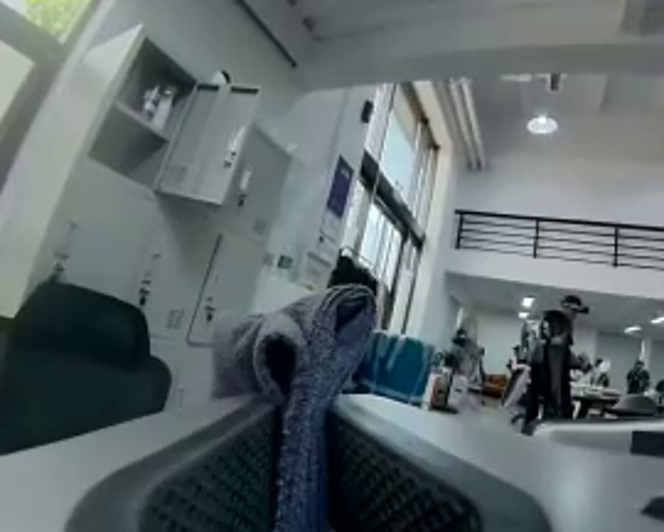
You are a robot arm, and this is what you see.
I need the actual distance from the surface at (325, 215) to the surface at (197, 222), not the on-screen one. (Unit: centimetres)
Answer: 178.6cm
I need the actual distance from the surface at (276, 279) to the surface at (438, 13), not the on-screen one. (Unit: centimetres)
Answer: 176.7cm
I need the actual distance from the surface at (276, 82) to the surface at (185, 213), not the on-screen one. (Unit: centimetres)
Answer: 140.8cm
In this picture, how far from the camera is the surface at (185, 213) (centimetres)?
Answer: 122.5cm
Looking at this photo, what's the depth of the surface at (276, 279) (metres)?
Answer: 1.720m
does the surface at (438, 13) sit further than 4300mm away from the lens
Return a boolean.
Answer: False
